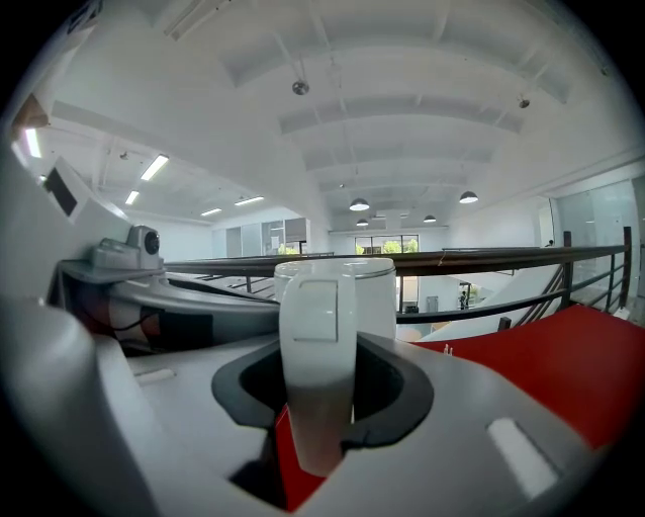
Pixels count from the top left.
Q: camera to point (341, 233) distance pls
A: Approximately 725.8 cm.
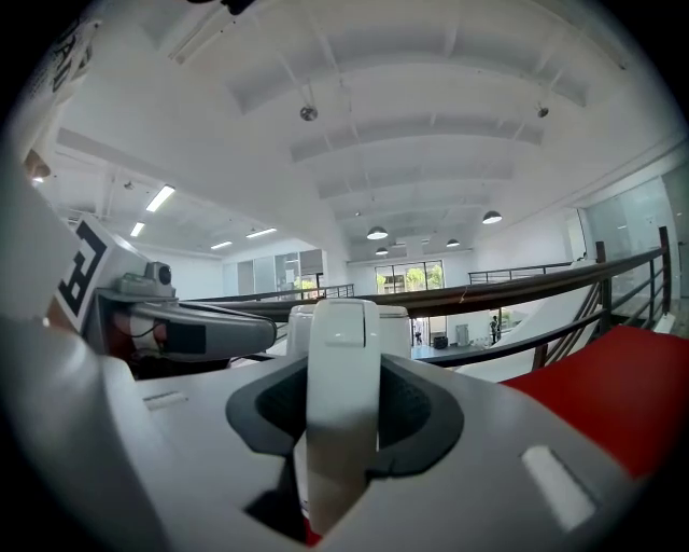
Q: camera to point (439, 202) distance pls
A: Approximately 466.0 cm.
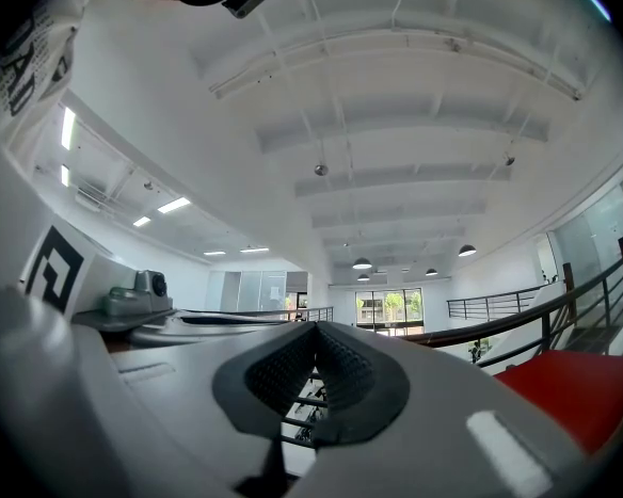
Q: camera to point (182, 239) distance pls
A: Approximately 586.5 cm.
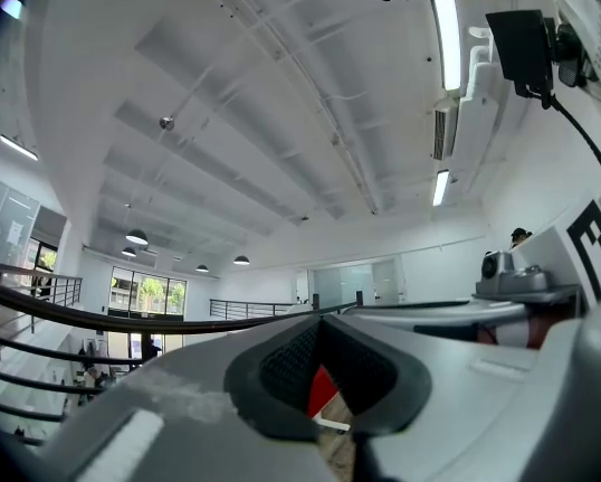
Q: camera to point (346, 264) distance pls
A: Approximately 619.0 cm.
